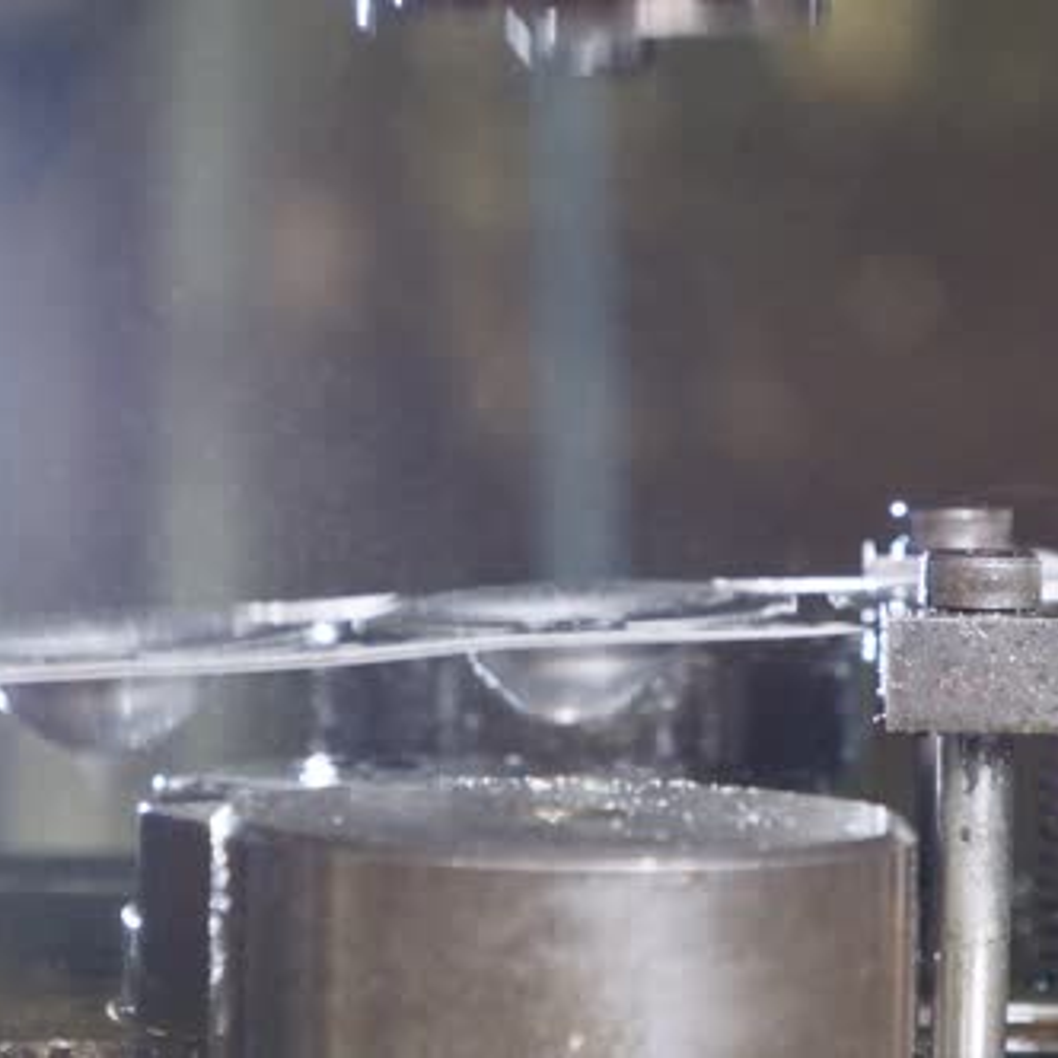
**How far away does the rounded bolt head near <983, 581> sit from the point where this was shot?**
about 58 centimeters

